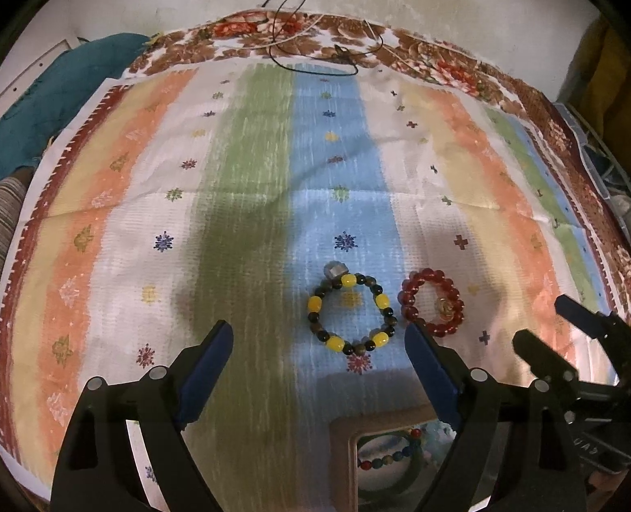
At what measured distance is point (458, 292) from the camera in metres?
0.23

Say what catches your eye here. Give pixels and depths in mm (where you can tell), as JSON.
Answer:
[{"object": "striped cloth", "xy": [253, 194], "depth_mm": 260}, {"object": "small metal box", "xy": [389, 457], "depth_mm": 148}, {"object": "red bead bracelet", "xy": [432, 302]}, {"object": "striped bolster", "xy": [6, 218]}, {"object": "yellow-and-dark bead bracelet", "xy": [351, 313]}, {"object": "teal pillow", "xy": [50, 109]}]

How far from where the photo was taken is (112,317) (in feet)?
0.58

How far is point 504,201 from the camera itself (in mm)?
313

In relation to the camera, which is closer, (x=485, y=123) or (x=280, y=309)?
(x=280, y=309)

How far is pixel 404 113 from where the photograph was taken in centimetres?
37.5

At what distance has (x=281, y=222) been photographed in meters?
0.25

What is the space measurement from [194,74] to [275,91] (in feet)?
0.73

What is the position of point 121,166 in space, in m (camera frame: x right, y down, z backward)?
(-0.279, -0.129, -0.260)

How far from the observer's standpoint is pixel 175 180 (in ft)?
0.84

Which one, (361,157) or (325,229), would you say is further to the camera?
(361,157)

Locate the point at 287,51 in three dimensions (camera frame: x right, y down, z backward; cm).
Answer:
(-7.2, -50.7, -46.1)

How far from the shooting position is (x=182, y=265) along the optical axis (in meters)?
0.21

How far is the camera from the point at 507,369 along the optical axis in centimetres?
19.5

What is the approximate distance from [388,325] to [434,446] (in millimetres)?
129

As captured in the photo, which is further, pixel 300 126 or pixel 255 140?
pixel 300 126

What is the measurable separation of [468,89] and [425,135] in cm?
44.4

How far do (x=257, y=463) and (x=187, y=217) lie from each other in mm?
240
